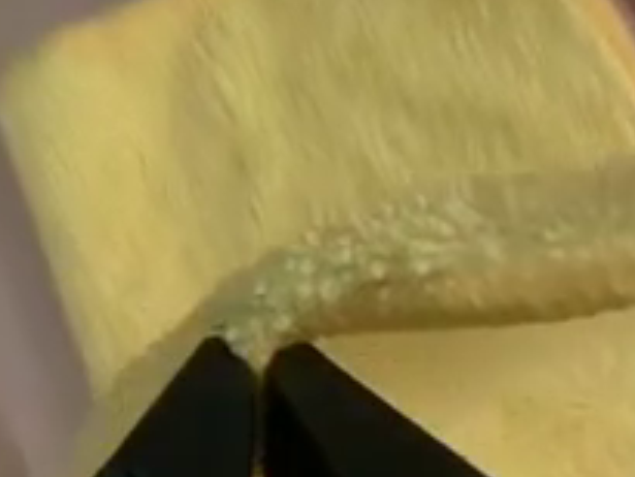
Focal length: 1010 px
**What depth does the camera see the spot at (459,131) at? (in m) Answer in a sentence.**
In camera coordinates, the spot at (459,131) has a depth of 0.238 meters.

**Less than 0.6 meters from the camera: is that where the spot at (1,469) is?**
Yes

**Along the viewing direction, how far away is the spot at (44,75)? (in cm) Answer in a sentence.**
The spot at (44,75) lies at roughly 27.1 centimeters from the camera.

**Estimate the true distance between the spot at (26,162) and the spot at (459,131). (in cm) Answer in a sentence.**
The estimated distance from the spot at (459,131) to the spot at (26,162) is 11.7 centimeters.

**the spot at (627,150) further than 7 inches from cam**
Yes

